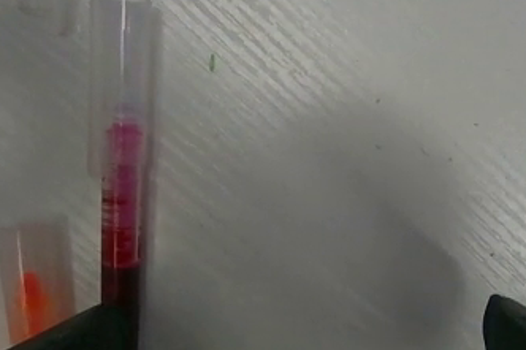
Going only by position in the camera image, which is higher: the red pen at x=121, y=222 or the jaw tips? the red pen at x=121, y=222
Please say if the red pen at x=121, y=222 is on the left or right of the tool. left
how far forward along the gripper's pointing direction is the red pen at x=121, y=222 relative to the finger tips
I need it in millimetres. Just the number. 20
